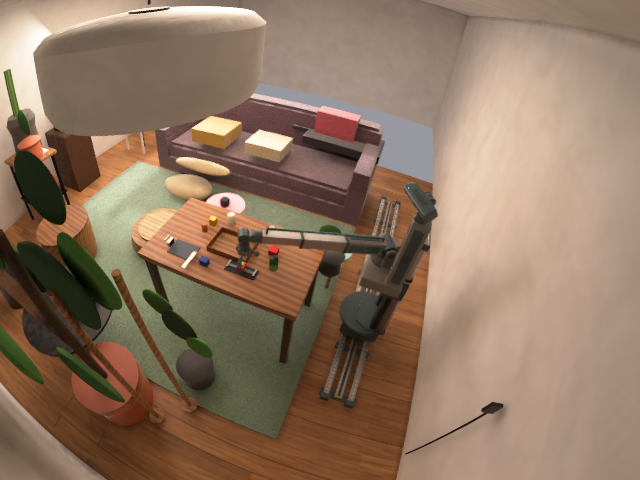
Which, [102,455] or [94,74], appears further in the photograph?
[102,455]

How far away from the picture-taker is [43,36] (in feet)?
7.605

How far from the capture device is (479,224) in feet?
7.367

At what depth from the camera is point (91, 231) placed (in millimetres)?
2664

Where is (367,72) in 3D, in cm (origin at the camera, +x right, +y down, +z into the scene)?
(103.3, -364.4, 636.3)

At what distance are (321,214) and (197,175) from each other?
5.585ft

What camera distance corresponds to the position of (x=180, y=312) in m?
2.578

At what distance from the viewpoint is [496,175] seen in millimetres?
2129

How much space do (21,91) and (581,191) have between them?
5.061 m

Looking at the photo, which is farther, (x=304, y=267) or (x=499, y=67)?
(x=499, y=67)

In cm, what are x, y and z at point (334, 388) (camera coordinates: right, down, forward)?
(11.3, 115.9, 234.9)

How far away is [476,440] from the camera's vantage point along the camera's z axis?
1186 mm

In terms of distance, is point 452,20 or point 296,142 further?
point 452,20

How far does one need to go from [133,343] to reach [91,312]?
169.1cm

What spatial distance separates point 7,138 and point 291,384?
4191 mm

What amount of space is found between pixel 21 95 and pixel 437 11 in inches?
277.26

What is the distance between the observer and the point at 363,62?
6.239 m

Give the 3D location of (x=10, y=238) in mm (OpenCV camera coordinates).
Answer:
(-3827, -19, 2711)

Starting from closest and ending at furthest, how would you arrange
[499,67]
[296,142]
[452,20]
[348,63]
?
[499,67] < [296,142] < [452,20] < [348,63]

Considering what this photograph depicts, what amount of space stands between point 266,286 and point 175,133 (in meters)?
2.947

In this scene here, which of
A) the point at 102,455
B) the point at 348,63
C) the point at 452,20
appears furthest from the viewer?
the point at 348,63

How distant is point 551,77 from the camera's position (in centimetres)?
141.9

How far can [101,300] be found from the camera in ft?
3.139
